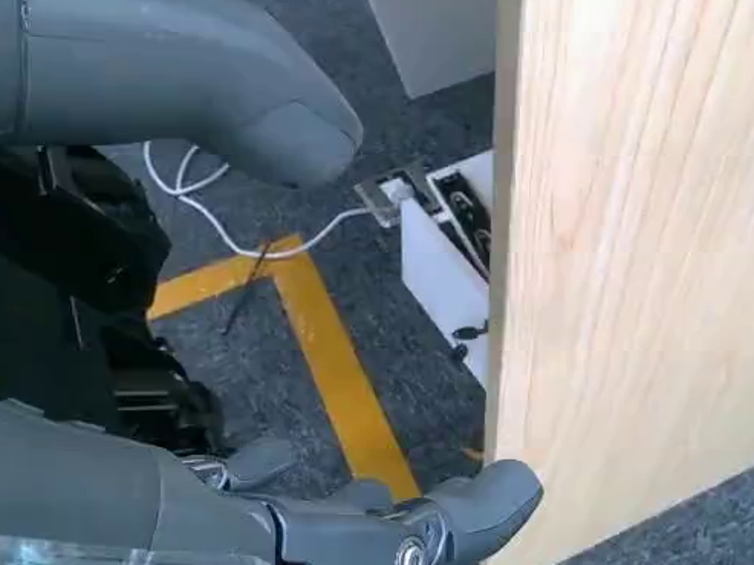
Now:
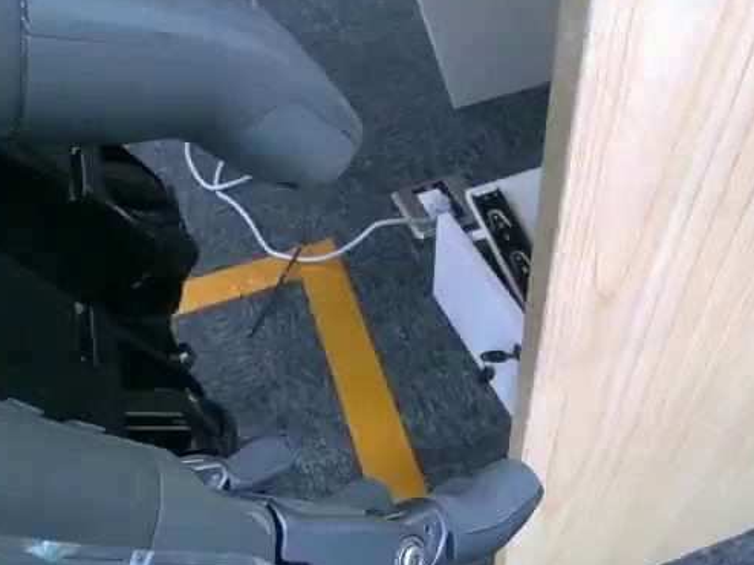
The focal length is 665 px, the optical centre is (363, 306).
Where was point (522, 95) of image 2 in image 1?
[474, 82]
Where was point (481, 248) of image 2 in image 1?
[446, 230]
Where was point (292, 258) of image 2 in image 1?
[261, 255]
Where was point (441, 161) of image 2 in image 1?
[401, 151]
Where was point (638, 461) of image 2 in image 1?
[609, 415]
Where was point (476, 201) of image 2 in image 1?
[437, 184]
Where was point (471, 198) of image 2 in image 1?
[433, 182]
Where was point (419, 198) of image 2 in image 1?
[382, 188]
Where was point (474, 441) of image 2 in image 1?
[453, 420]
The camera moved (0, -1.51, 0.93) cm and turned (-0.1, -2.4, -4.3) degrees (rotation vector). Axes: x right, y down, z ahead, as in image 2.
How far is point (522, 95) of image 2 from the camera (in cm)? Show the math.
Same point in image 1: (474, 82)
Lens distortion: small
With the camera's turn undone = (474, 82) rotated by (0.1, 2.4, 4.3) degrees = (520, 89)
Parallax in y = 89 − 95 = -6 px, too small to triangulate
Depth by eye ≈ 116.8 cm
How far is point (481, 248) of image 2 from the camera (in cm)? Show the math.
Same point in image 1: (446, 230)
Lens distortion: small
With the camera's turn undone = (446, 230) rotated by (0.1, 2.4, 4.3) degrees = (480, 236)
Parallax in y = 236 − 248 = -12 px
Pixels from centre = 236 − 306 = -70 px
Depth = (focal length × move down − pixels from centre × move ahead) / parallax = (665 × (-1.51) − (-70) × 0.93) / (-12) = (-1004.15 − (-65.1)) / (-12) = -939.05 / (-12) = 78.3 cm
